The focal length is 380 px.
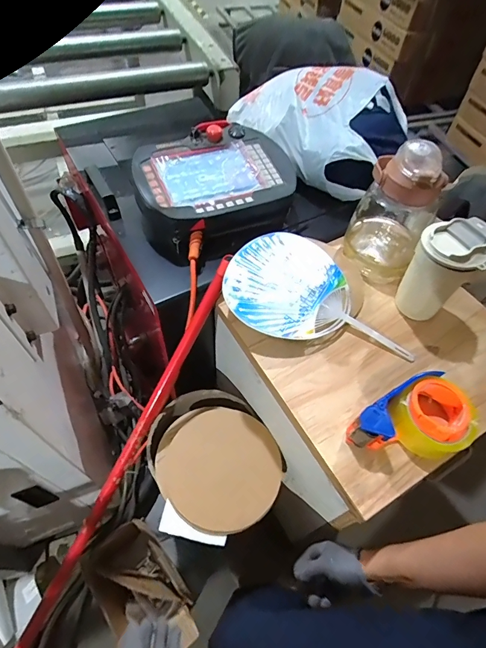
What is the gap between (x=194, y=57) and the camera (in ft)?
3.06

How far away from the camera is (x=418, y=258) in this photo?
0.54 m

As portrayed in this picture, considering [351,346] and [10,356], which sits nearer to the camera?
[10,356]

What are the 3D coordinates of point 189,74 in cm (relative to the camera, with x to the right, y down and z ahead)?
(-12.1, -56.4, 85.7)

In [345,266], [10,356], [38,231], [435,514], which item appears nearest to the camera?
[10,356]

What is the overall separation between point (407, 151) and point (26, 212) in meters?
0.55

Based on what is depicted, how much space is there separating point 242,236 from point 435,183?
0.32 m

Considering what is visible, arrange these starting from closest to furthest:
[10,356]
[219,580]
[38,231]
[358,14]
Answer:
[10,356] → [38,231] → [219,580] → [358,14]

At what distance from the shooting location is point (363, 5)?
1884 mm

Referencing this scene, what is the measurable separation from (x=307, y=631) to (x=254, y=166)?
69.2cm

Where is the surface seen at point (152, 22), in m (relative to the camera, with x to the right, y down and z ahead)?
(-0.263, -0.879, 1.103)

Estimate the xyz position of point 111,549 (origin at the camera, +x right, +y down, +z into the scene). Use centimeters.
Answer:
(-25.7, 44.1, 73.9)

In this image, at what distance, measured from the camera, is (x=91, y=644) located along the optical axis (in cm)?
79.8

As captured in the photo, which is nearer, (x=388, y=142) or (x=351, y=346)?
(x=351, y=346)

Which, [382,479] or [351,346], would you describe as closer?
[382,479]

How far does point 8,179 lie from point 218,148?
373 mm

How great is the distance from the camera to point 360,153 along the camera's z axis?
0.67 m

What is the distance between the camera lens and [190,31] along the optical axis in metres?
0.94

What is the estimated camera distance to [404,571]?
47.0 cm

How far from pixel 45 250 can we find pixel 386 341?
55.4 centimetres

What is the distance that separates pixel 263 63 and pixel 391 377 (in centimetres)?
77.5

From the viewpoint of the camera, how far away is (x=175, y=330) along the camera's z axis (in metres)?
0.64

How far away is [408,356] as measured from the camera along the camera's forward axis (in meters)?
0.58
